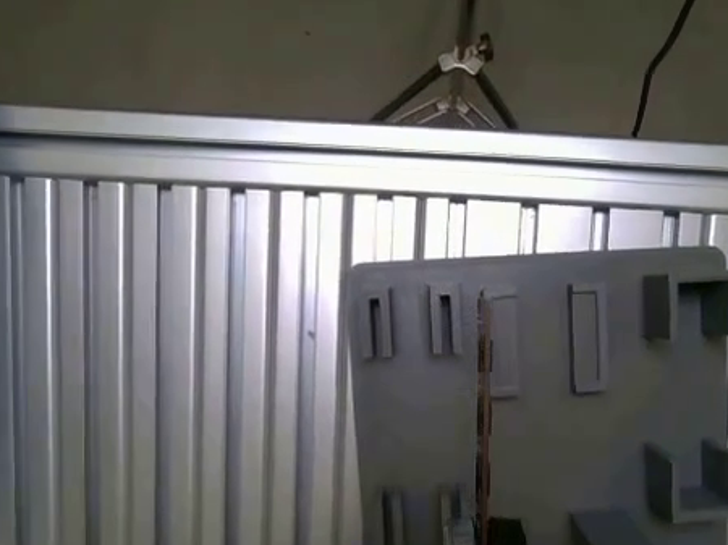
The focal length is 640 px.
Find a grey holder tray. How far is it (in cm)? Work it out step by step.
Location: (610, 342)
Edges: (356, 426), (725, 426)
Size in the image = 725 - 356 = 369 px
Actual size ~ 20.6 cm
Depth = focal length * actual size / size in the image = 640 * 20.6 / 369 = 35.7 cm
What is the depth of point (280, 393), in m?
0.356
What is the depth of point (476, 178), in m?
0.346
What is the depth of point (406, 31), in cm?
105.6
